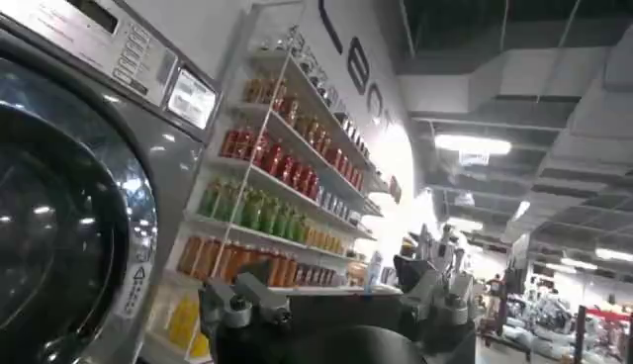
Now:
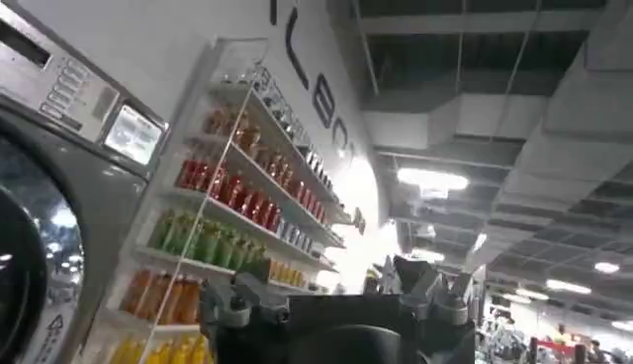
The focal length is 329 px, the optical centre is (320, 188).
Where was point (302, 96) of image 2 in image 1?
[336, 62]
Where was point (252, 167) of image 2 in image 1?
[292, 135]
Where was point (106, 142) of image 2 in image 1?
[169, 107]
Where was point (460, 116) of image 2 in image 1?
[504, 75]
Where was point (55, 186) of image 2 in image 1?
[131, 150]
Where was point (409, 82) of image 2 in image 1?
[449, 41]
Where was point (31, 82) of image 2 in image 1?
[104, 48]
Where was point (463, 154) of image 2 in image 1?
[506, 117]
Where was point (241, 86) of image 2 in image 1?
[278, 53]
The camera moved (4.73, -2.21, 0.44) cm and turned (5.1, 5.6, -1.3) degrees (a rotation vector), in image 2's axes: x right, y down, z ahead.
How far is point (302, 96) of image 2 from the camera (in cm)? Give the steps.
Match in image 1: (336, 62)
Lens distortion: small
Without the rotation = (336, 62) rotated by (-5.1, -5.6, 1.3) degrees = (306, 95)
Parallax in x = 306 - 302 = 4 px, too small to triangulate
Depth by eye ≈ 324.1 cm
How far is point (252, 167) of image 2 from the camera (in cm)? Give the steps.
Match in image 1: (292, 135)
Lens distortion: small
Without the rotation = (292, 135) rotated by (-5.1, -5.6, 1.3) degrees = (261, 163)
Parallax in x = 261 - 252 = 9 px, too small to triangulate
Depth by eye ≈ 201.9 cm
